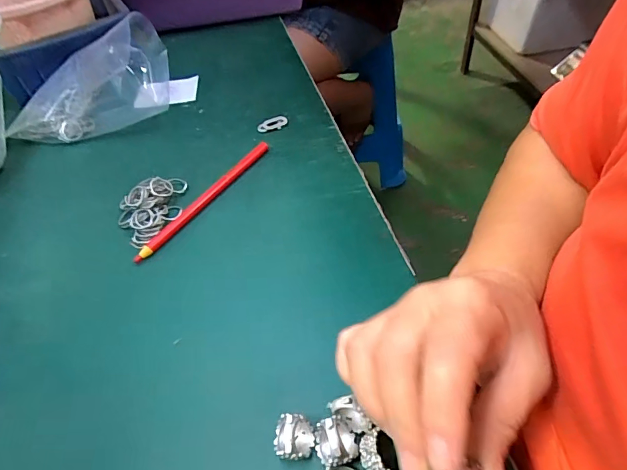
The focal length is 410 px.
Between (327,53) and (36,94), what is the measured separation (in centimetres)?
61.7

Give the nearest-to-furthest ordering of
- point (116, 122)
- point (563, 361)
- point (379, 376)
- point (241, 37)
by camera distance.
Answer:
point (379, 376)
point (563, 361)
point (116, 122)
point (241, 37)

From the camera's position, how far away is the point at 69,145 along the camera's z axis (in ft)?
1.500

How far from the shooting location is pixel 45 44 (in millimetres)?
474

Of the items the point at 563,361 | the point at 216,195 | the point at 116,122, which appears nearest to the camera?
the point at 563,361

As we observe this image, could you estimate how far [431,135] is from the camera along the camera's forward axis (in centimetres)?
144.8

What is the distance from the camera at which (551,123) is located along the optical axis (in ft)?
0.952

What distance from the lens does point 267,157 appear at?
0.412 metres

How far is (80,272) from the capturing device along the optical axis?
34.1 centimetres

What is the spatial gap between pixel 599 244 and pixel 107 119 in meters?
0.493

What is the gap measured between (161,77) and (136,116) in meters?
0.063

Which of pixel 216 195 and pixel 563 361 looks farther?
pixel 216 195

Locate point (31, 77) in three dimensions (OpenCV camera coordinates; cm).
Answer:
(-33.5, -18.6, 48.9)

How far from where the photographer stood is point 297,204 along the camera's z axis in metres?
0.374

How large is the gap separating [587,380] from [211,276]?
25.6 centimetres

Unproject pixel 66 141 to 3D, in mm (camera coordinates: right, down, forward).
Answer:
(-275, -104, 459)

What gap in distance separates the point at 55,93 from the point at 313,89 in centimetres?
30.0

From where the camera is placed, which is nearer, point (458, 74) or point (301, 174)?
point (301, 174)

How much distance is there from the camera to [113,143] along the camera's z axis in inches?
17.99

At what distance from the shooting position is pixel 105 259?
1.138 feet

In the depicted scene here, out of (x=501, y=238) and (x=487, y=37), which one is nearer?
(x=501, y=238)

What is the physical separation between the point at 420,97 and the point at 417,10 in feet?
2.090

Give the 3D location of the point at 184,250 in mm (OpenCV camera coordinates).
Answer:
(-109, 13, 348)
